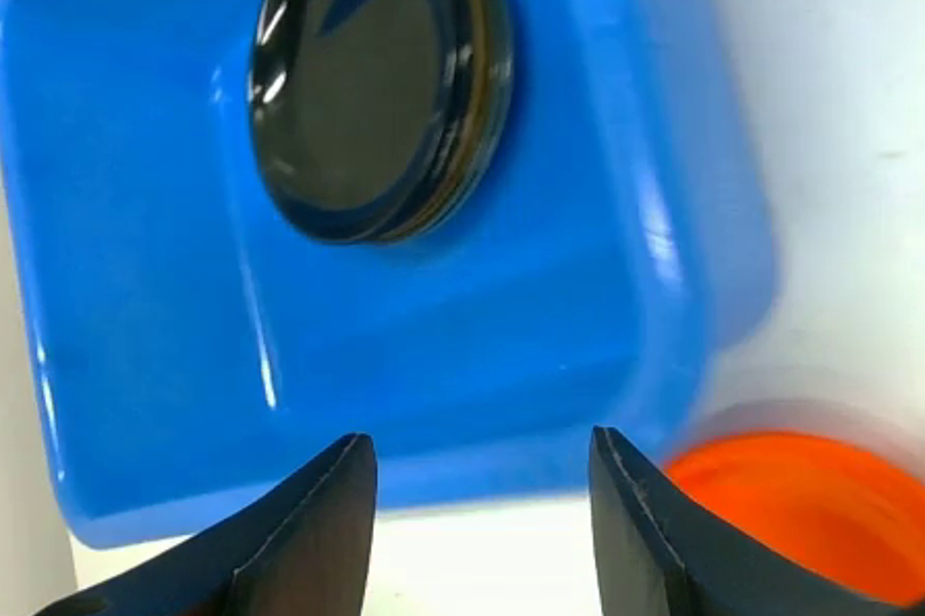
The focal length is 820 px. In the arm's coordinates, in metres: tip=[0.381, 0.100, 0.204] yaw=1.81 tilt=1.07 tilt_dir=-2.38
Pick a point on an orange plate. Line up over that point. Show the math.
Orange plate: at (826, 502)
Where the gripper would land: (845, 392)
Gap right in the image: about -0.005 m
Gap up in the image: about -0.037 m
Image right, in the arm's axes = (cos(yaw), sin(yaw)) = (cos(1.81), sin(1.81)) = (-0.237, 0.972)
Image up, in the arm's axes = (-sin(yaw), cos(yaw)) = (-0.972, -0.237)
Move = gap right * image right + gap up * image up = -0.005 * (-0.237, 0.972) + (-0.037) * (-0.972, -0.237) = (0.037, 0.004) m
Goal = tip + move = (0.381, 0.100) + (0.037, 0.004) = (0.418, 0.104) m
Length of the move = sqrt(0.037^2 + 0.004^2) = 0.037 m
Lined up to begin with (within 0.02 m)? 0.037 >= 0.02, so no
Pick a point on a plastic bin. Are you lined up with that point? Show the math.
Plastic bin: at (208, 345)
Where the gripper would land: (845, 392)
Gap right in the image: about -0.354 m
Gap up in the image: about 0.018 m
Image right, in the arm's axes = (cos(yaw), sin(yaw)) = (cos(1.81), sin(1.81)) = (-0.237, 0.972)
Image up, in the arm's axes = (-sin(yaw), cos(yaw)) = (-0.972, -0.237)
Move = gap right * image right + gap up * image up = -0.354 * (-0.237, 0.972) + 0.018 * (-0.972, -0.237) = (0.066, -0.348) m
Goal = tip + move = (0.381, 0.100) + (0.066, -0.348) = (0.447, -0.248) m
Length of the move = sqrt(0.066^2 + (-0.348)^2) = 0.354 m
Lined up (within 0.02 m)? 0.354 >= 0.02, so no
